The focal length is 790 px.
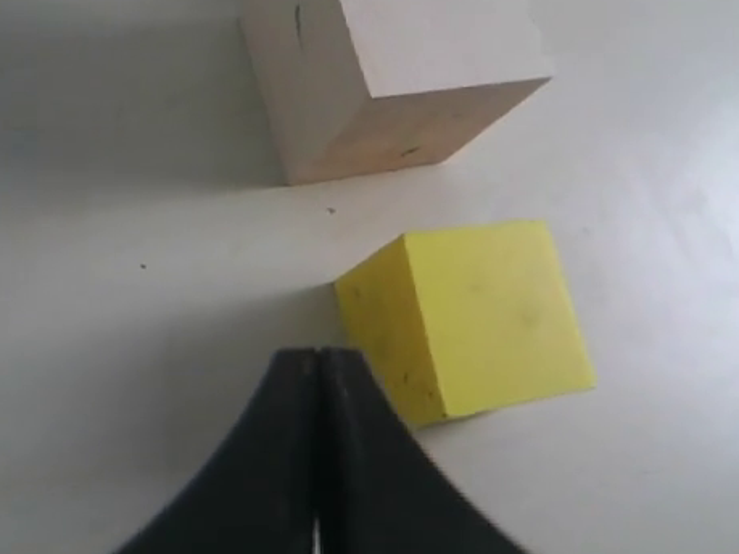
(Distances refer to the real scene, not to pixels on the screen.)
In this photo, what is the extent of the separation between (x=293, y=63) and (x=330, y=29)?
3.3cm

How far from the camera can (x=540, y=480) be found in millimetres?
331

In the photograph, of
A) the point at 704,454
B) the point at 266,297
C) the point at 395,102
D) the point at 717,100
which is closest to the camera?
the point at 395,102

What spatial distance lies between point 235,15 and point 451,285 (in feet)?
0.515

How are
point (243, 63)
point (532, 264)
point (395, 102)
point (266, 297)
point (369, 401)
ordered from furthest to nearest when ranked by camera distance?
point (243, 63), point (266, 297), point (532, 264), point (395, 102), point (369, 401)

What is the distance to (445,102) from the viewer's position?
0.903 ft

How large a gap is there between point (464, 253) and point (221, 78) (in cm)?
12.8

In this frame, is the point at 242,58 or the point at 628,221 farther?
the point at 628,221

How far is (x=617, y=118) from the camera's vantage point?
41.0 cm

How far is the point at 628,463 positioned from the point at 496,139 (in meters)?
0.151

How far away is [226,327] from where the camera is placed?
292 mm

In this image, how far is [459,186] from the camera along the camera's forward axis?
0.355m

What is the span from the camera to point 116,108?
0.296m

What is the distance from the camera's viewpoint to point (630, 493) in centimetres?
34.8

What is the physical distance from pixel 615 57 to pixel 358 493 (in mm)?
392

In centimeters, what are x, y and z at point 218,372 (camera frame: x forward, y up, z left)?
(28.6, -3.4, 5.4)

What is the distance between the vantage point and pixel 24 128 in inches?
10.97

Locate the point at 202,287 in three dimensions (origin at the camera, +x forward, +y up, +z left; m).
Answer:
(0.291, -0.004, 0.062)

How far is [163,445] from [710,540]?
0.236m

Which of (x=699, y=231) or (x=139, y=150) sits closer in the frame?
(x=139, y=150)

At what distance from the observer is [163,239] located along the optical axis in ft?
0.951

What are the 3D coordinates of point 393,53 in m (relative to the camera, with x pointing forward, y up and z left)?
(0.257, 0.074, -0.008)

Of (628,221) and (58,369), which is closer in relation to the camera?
(58,369)
